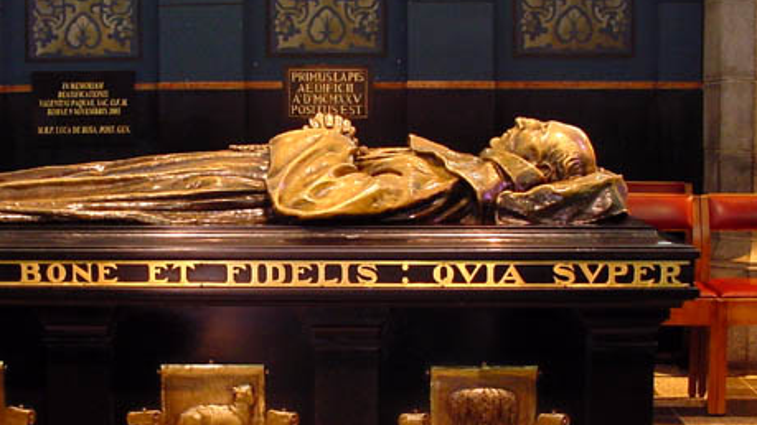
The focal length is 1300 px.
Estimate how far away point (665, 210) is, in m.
5.582
